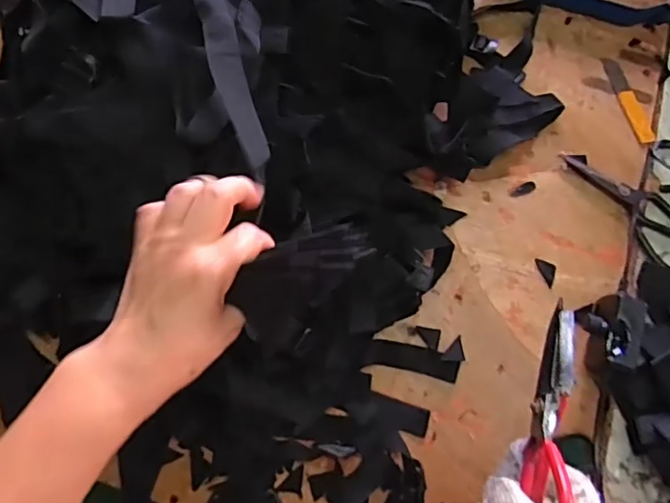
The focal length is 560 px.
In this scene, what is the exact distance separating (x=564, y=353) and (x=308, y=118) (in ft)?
0.93

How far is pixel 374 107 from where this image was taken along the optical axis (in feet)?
1.59

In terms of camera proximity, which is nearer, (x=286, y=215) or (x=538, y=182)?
(x=286, y=215)

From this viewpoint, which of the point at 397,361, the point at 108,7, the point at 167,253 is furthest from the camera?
the point at 397,361

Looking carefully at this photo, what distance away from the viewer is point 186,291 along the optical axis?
31.6 centimetres

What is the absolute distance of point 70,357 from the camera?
0.33m

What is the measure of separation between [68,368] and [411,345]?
0.35 metres

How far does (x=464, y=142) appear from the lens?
2.016 ft

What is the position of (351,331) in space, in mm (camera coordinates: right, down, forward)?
(15, 72, 530)

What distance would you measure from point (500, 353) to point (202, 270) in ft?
1.20

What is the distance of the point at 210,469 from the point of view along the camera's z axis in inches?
21.88

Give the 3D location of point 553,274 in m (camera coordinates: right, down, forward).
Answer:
(0.227, 0.022, 0.597)

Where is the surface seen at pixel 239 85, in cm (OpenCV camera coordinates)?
(-7.3, -12.6, 41.4)

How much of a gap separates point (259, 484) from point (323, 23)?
42.4 centimetres

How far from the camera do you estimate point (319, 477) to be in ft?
1.83

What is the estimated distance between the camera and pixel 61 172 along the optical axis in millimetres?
480

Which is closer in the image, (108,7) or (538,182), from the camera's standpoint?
(108,7)

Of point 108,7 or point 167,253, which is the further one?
point 108,7

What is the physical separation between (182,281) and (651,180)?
0.52 metres

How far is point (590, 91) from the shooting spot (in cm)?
62.8

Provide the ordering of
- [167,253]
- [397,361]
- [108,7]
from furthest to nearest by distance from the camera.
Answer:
[397,361]
[108,7]
[167,253]

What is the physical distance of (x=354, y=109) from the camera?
49.3 centimetres

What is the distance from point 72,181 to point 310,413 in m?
0.30
